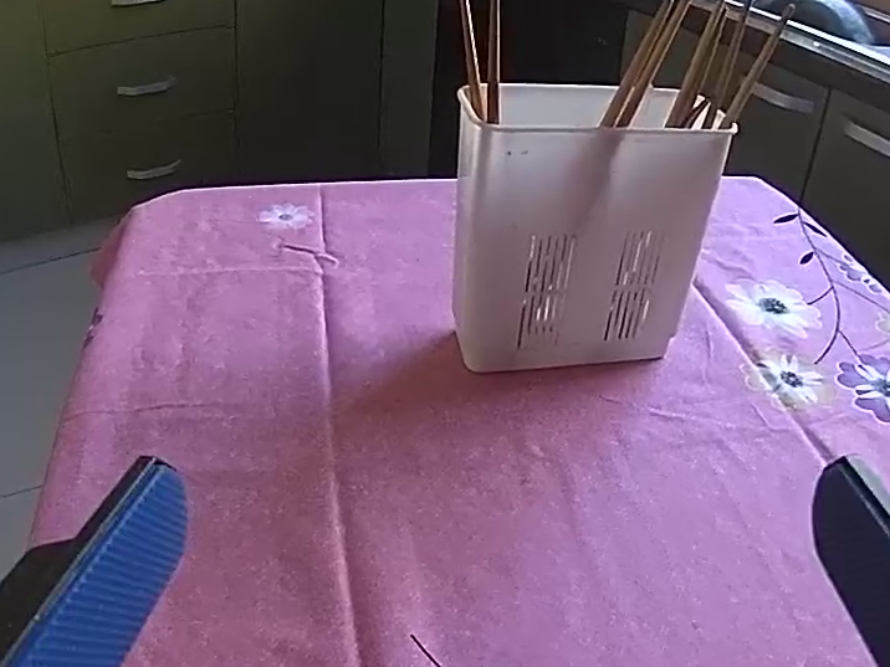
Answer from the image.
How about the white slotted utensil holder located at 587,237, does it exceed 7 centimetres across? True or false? true
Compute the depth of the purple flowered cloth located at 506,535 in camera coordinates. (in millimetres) Around 343 millimetres.
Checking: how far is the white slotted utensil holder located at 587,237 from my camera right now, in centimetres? Close to 40.3 centimetres.
